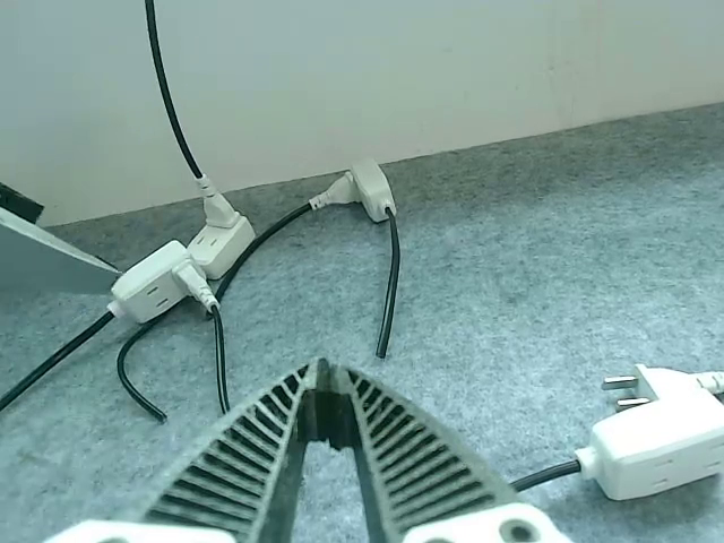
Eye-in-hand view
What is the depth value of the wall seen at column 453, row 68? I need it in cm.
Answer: 40.8
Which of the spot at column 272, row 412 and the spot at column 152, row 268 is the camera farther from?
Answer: spot at column 152, row 268
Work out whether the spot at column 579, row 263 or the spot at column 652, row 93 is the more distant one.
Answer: spot at column 652, row 93
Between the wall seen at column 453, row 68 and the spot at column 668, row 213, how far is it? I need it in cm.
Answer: 19.3
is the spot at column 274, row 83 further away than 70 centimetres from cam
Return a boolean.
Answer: false
